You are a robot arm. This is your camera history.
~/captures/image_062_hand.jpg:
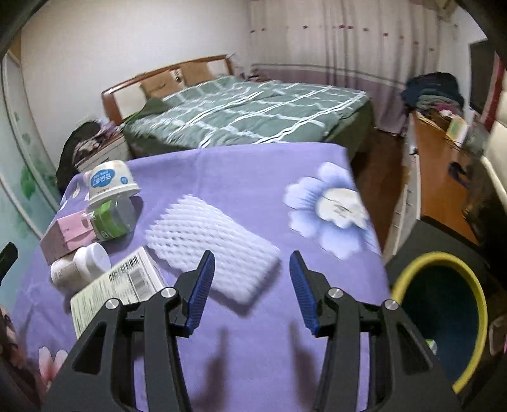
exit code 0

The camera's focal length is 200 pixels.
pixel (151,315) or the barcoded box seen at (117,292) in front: pixel (151,315)
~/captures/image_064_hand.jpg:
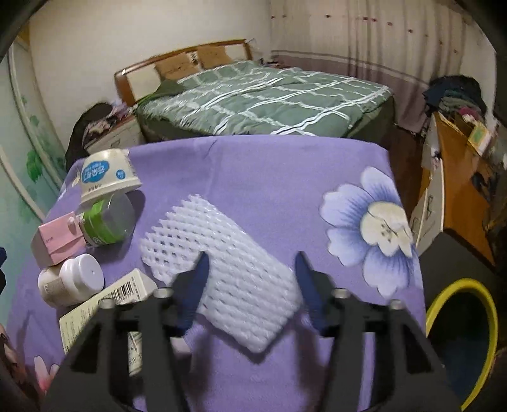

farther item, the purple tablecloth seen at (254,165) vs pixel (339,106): pixel (339,106)
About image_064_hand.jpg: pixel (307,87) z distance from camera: 112.5 cm
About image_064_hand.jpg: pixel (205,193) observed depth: 21.3 cm
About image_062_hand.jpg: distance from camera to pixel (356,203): 20.7 cm
